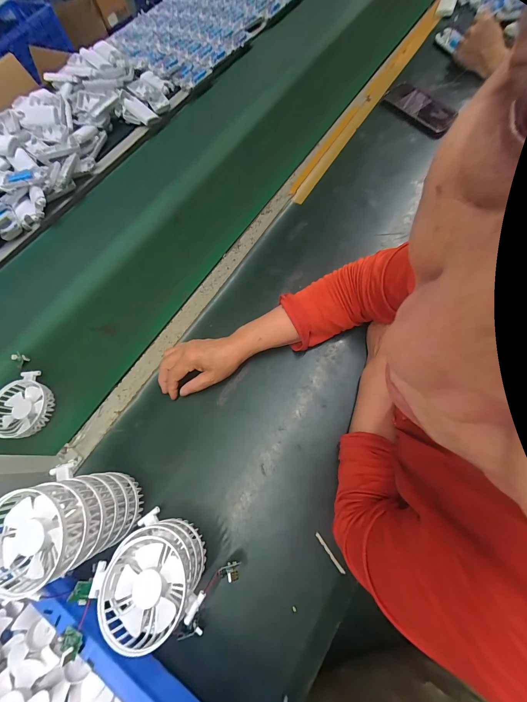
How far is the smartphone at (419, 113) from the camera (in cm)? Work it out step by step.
Edges: (389, 89), (449, 128)
Real size parallel to the image plane ~ 17.4 cm
Size in the image = sqrt((449 - 389)**2 + (128 - 89)**2) = 72 px
Focal length ~ 290 px
Distance = focal length * real size / size in the image = 290 * 17.4 / 72 = 70.1 cm
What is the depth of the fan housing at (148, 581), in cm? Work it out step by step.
Edges: (161, 521), (122, 656)
Real size parallel to the image plane ~ 14.4 cm
Size in the image = sqrt((161 - 122)**2 + (656 - 521)**2) = 141 px
Distance = focal length * real size / size in the image = 290 * 14.4 / 141 = 29.6 cm
